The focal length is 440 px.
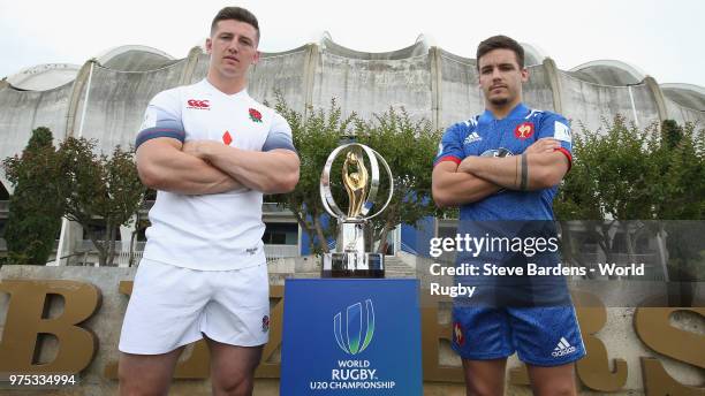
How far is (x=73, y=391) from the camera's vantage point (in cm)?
444

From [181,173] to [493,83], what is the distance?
1.62 metres

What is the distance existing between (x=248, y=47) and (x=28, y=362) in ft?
14.0

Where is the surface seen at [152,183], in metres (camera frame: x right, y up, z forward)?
(-0.93, 0.07, 2.02)

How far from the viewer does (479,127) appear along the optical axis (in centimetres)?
238

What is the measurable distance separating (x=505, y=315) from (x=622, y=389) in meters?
2.95

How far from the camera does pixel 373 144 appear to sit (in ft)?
47.1

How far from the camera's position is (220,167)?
2.06 meters

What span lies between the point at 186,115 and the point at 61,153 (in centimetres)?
1509

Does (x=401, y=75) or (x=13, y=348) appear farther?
(x=401, y=75)

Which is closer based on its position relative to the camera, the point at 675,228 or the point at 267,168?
the point at 267,168

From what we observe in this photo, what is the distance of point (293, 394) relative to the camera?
2.20 m

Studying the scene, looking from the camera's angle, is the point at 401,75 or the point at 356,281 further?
the point at 401,75

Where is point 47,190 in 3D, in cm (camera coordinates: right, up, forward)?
(-1000, 25, 1433)

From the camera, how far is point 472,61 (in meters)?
27.0

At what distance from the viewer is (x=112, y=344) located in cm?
459

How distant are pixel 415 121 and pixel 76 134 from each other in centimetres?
1926

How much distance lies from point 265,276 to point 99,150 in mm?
27095

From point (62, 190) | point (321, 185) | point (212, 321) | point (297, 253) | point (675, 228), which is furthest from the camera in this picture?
point (297, 253)

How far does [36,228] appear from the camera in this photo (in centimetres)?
1838

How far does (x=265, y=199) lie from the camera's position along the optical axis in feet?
63.4

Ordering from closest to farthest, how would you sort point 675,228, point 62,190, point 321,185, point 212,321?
1. point 212,321
2. point 321,185
3. point 675,228
4. point 62,190

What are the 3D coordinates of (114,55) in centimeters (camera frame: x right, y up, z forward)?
(-1647, 985, 3025)
